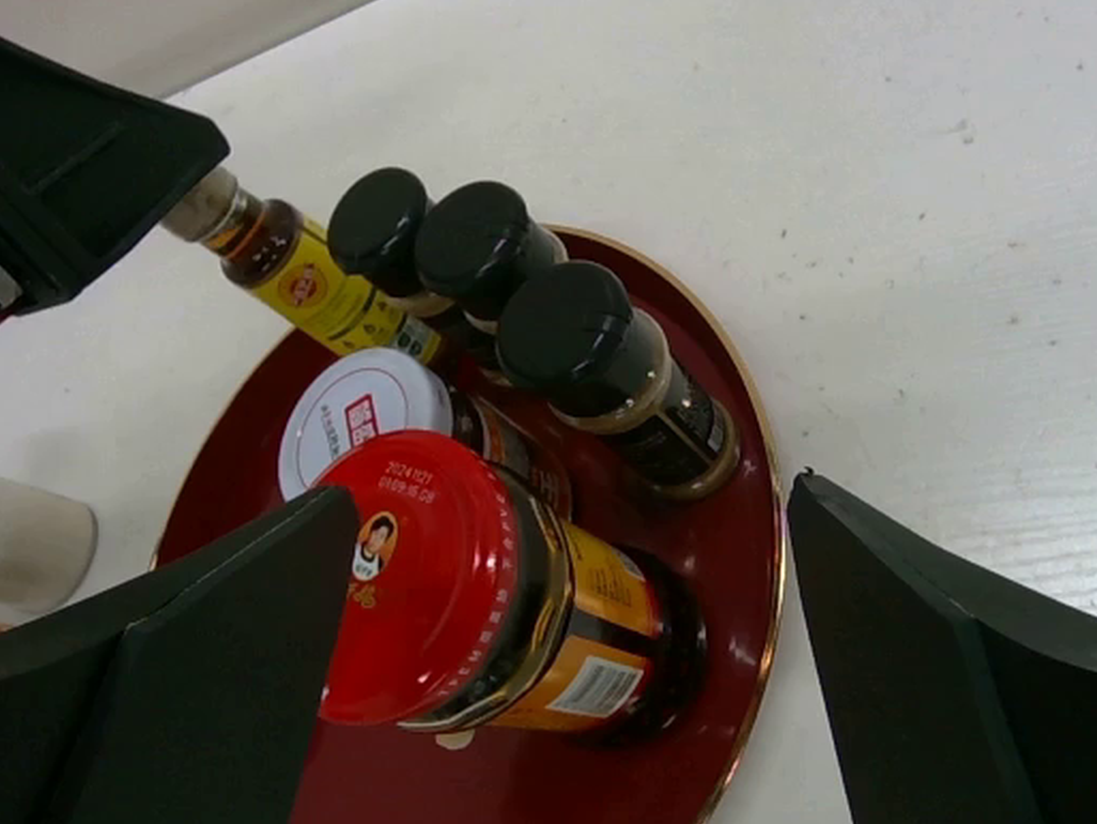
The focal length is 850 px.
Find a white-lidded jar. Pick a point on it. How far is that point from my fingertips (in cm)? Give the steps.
Where the fingertips would meet: pixel (570, 500), depth ≈ 14.9 cm
White-lidded jar: pixel (373, 392), depth ≈ 26.5 cm
Ahead = object depth − fingertip depth = 26.5 − 14.9 = 11.6 cm
Right of the fingertips ≈ -6.6 cm
Down from the fingertips ≈ -1.9 cm
Total distance = √(ahead² + right² + down²) = √(11.6² + (-6.6)² + (-1.9)²) = 13.5 cm
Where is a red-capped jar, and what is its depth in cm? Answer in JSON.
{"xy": [492, 613], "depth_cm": 17.2}
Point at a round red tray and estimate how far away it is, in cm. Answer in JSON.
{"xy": [520, 812], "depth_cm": 28.9}
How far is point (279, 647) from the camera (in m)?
0.11
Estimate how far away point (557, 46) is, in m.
0.45
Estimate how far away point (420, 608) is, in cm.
17.4
